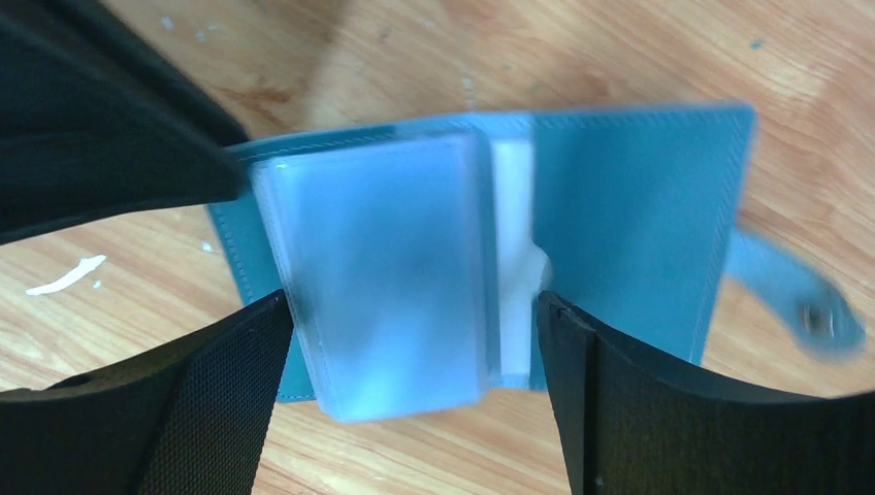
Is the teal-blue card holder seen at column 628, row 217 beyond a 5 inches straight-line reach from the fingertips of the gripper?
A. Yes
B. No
B.
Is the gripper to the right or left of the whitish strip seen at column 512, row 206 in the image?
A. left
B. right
A.
